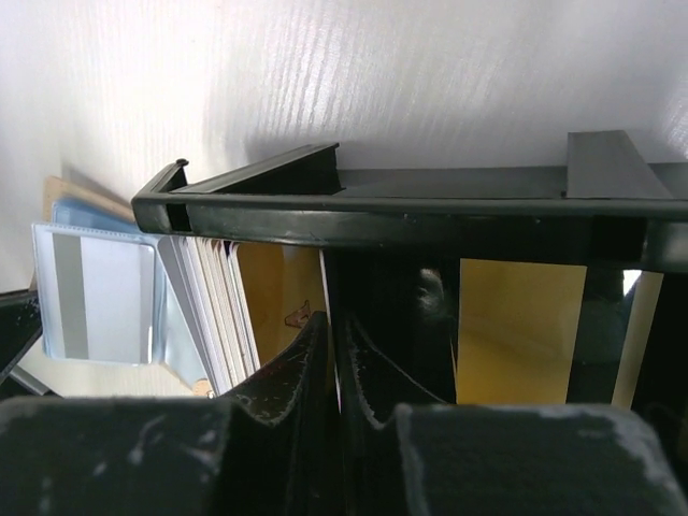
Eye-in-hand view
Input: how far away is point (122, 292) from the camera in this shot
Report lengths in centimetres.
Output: 23.0 centimetres
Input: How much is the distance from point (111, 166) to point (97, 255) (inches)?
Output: 1.9 inches
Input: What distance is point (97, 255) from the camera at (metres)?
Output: 0.218 metres
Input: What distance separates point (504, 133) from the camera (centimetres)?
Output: 13.3 centimetres
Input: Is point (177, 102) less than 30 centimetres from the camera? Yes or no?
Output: yes
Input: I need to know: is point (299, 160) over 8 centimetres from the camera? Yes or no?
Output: yes
